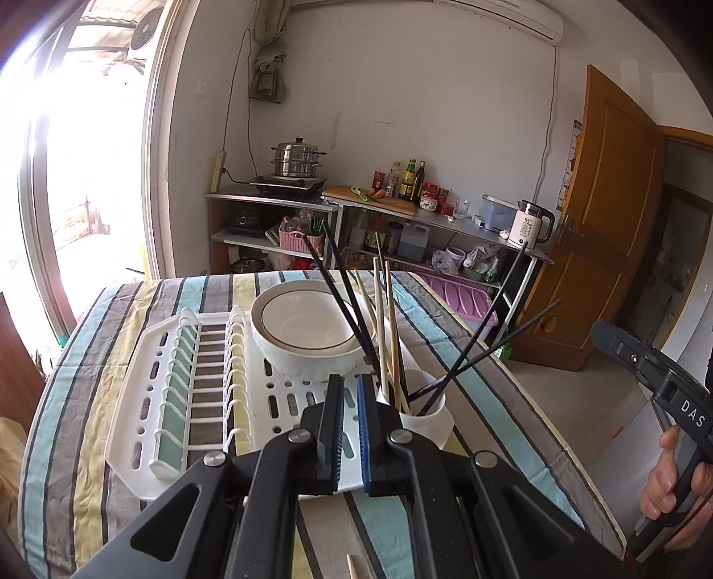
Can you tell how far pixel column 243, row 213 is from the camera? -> 1.392 metres or so.
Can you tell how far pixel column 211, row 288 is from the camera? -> 0.467 metres or so.
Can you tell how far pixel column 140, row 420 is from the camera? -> 0.220 metres or so.
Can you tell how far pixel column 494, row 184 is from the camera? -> 1.368 metres or so.
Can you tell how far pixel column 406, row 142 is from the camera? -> 1.365 metres or so.
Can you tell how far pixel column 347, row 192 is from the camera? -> 1.266 metres or so.
